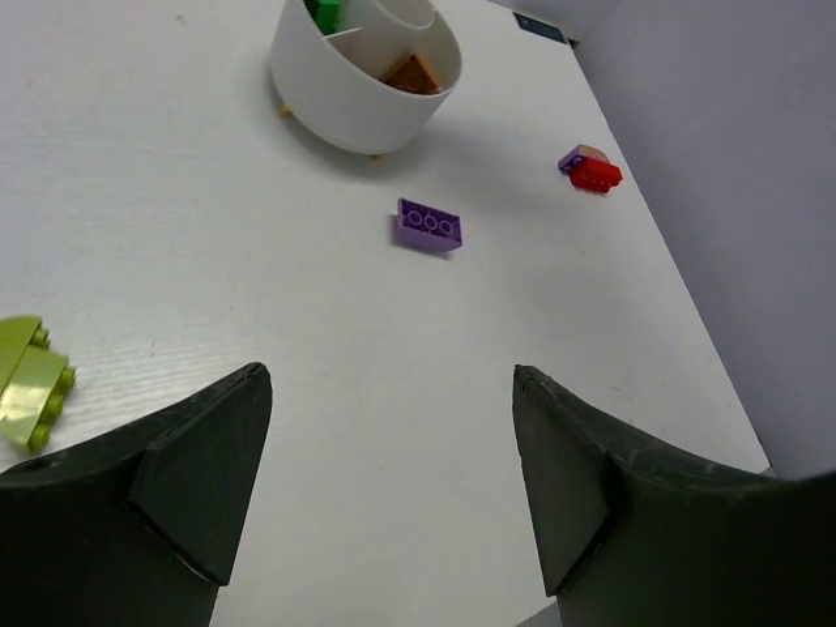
Using screen coordinates where y increases downward, is the dy needed to move a cursor from the purple lego at <431, 229> to the yellow-green lego at <35, 375> negative or positive?
Positive.
In a left-right flipped copy of this image, is the gripper to the right or left of the yellow-green lego at <35, 375>?
Left.
Would `dist(the purple lego at <431, 229>) < dist(the yellow-green lego at <35, 375>)` evaluate to true, with dist measured from the camera?
No.
Suppose I flip the picture like a mirror. Where does the green lego at <327, 22> land relative to the yellow-green lego at <35, 375>: left or right?
Left.
Should an alarm that triggers when the green lego at <327, 22> is left of the gripper in the camera view stay silent?
No.
